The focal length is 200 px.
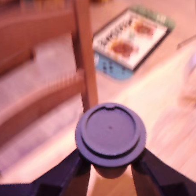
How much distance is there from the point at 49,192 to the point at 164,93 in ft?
0.634

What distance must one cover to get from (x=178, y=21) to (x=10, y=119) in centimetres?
169.7

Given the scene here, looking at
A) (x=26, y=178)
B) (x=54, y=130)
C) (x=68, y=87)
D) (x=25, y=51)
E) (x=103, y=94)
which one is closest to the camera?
(x=26, y=178)

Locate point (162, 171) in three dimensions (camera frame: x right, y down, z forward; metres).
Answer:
(0.028, 0.031, 0.084)

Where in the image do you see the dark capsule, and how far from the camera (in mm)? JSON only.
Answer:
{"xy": [110, 133], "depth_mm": 94}

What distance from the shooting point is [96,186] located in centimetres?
16.3

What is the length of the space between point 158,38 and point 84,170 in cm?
155.0

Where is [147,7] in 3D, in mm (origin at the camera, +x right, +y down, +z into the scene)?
(440, -802, 1769)

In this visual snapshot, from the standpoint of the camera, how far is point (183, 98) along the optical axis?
224mm

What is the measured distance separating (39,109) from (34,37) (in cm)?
13.2

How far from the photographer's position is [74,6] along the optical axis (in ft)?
1.032

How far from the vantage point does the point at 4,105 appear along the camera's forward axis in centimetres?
106.1

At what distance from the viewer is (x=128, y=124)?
0.320ft

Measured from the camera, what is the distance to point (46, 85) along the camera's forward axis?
14.51 inches

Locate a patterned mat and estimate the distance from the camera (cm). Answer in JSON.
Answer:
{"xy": [113, 70], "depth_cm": 127.5}

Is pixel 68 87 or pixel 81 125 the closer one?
pixel 81 125

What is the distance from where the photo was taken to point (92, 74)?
420 millimetres

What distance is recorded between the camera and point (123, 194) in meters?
0.161

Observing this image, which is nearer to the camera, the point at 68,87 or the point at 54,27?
the point at 54,27
